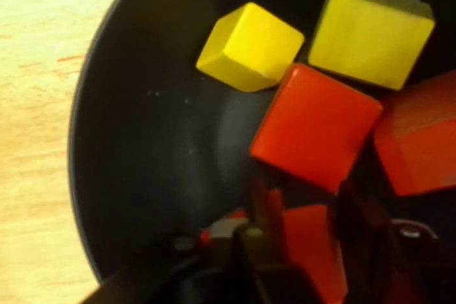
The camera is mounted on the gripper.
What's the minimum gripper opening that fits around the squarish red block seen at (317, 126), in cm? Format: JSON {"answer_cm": 3.5}
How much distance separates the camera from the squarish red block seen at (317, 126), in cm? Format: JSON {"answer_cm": 16.2}
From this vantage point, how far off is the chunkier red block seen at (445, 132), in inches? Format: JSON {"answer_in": 6.2}
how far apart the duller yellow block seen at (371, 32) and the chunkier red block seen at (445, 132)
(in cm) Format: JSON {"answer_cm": 4.2}
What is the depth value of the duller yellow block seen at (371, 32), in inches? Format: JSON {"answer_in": 6.3}
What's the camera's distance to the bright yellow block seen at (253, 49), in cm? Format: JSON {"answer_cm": 16.2}
